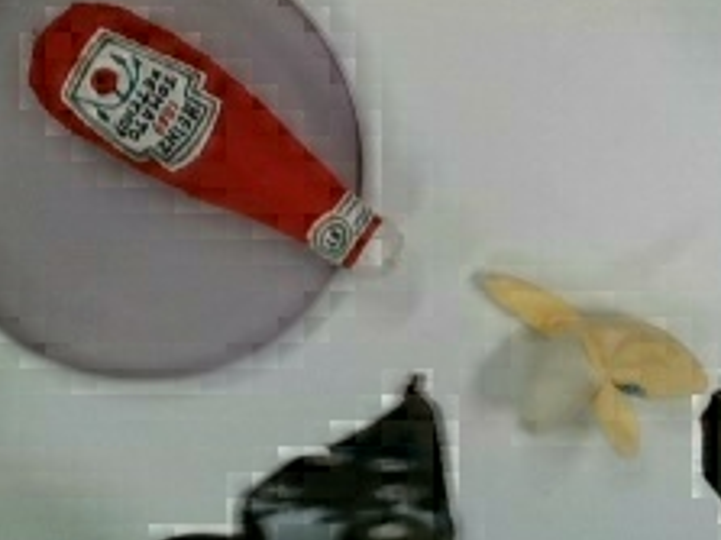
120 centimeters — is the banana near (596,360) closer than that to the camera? Yes
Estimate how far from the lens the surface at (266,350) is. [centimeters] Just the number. 57.5
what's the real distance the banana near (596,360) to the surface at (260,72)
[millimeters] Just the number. 254
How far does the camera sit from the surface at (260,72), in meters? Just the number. 0.574
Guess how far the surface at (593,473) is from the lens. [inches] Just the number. 22.8
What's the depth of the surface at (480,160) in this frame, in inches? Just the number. 22.7
